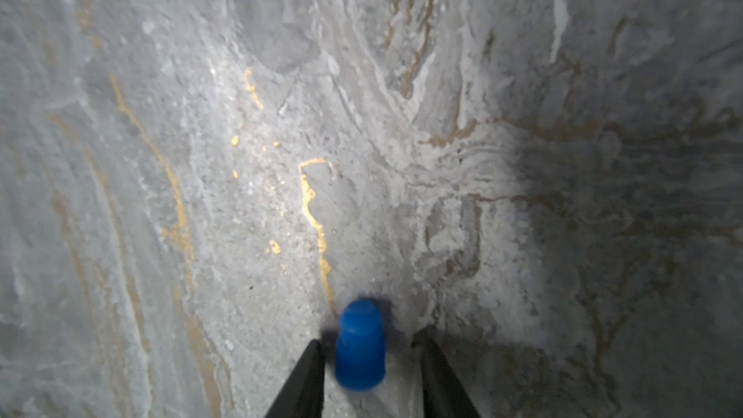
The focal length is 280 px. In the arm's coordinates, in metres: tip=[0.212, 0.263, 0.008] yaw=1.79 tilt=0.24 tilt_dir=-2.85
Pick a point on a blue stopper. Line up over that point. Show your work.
Blue stopper: at (361, 340)
Going straight down, the gripper lands at: (377, 359)
Offset right in the image ≈ -0.004 m
Offset up in the image ≈ 0.012 m
Image right, in the arm's axes = (cos(yaw), sin(yaw)) = (cos(1.79), sin(1.79)) = (-0.217, 0.976)
Image up, in the arm's axes = (-sin(yaw), cos(yaw)) = (-0.976, -0.217)
Move = offset right * image right + offset up * image up = -0.004 * (-0.217, 0.976) + 0.012 * (-0.976, -0.217) = (-0.011, -0.007) m
Goal = tip + move = (0.212, 0.263) + (-0.011, -0.007) = (0.201, 0.256) m
Length of the move = sqrt((-0.011)^2 + (-0.007)^2) = 0.013 m
Lined up before moving (within 0.02 m)? 0.013 < 0.02, so yes
